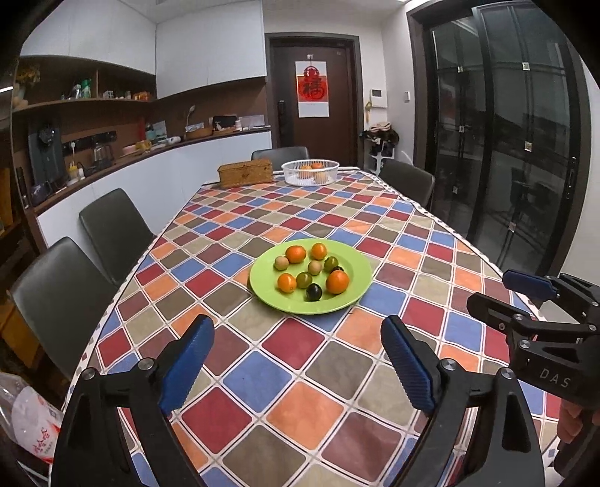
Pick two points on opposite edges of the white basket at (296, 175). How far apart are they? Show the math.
Physical size ≈ 23.3 cm
Edge pixels: (283, 174), (337, 170)
Size in the image = sqrt((337 - 283)^2 + (174 - 170)^2) = 54 px
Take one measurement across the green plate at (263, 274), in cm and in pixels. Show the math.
Physical size ≈ 21.9 cm
Edge pixels: (249, 276), (371, 276)
Size in the image = 371 - 249 = 122 px
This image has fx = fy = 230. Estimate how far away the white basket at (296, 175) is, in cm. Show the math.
Depth = focal length * physical size / size in the image = 230 * 23.3 / 54 = 99.2 cm
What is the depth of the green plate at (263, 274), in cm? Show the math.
Depth = focal length * physical size / size in the image = 230 * 21.9 / 122 = 41.3 cm
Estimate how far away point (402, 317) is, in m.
0.331
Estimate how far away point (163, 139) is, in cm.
187.4
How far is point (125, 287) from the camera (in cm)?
42.7
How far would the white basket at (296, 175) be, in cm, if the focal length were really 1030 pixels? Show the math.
Depth = focal length * physical size / size in the image = 1030 * 23.3 / 54 = 444.4 cm
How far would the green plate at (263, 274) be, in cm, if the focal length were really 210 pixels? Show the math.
Depth = focal length * physical size / size in the image = 210 * 21.9 / 122 = 37.7 cm
